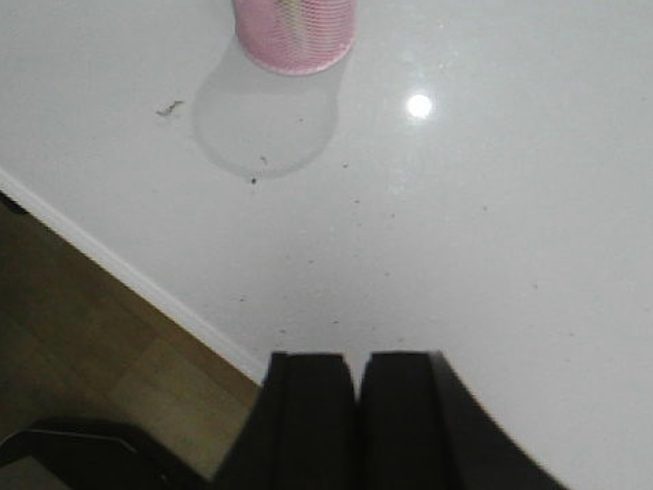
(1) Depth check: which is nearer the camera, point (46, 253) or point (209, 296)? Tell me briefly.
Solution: Point (209, 296), I think.
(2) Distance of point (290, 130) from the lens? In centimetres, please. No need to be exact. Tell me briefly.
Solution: Somewhere near 43 cm.
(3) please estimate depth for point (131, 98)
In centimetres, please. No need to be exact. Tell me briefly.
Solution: Approximately 44 cm.
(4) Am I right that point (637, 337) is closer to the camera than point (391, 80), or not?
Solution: yep
